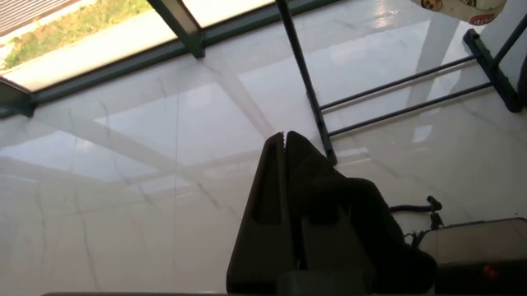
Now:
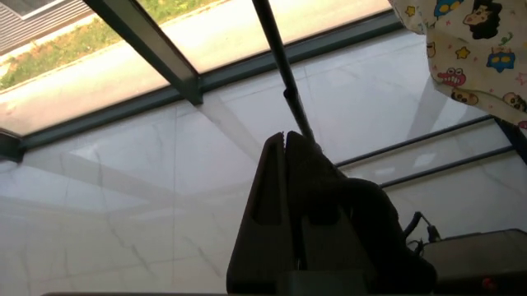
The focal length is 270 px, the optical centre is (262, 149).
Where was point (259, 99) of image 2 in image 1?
[258, 51]
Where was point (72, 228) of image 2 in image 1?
[81, 173]
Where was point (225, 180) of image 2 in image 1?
[225, 125]
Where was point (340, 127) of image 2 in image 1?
[334, 73]
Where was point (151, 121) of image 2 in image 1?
[156, 75]
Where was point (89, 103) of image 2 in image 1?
[97, 58]
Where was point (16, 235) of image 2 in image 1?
[30, 182]
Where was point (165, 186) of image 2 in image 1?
[168, 132]
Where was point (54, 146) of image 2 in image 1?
[64, 102]
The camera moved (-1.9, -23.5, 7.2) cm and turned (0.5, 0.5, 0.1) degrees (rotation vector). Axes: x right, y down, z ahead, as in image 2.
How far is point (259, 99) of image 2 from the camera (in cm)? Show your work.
In image 1: (258, 51)
Lens distortion: small
Without the rotation = (258, 51) rotated by (-0.5, -0.5, -0.1) degrees = (255, 54)
Shift in y = 54 - 99 = -45 px
Pixels from centre = 54 - 149 = -95 px
Depth = (focal length * move down - pixels from centre * move ahead) / shift = (270 * (-23.5) - (-95) * 7.2) / (-45) = (-6345 - (-684)) / (-45) = -5661 / (-45) = 125.8 cm
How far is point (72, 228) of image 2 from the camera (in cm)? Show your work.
In image 1: (81, 173)
Lens distortion: small
Without the rotation = (81, 173) rotated by (-0.5, -0.5, -0.1) degrees = (77, 176)
Shift in y = 176 - 228 = -52 px
Pixels from centre = 176 - 149 = 27 px
Depth = (focal length * move down - pixels from centre * move ahead) / shift = (270 * (-23.5) - 27 * 7.2) / (-52) = (-6345 - 194.4) / (-52) = -6539.4 / (-52) = 125.8 cm
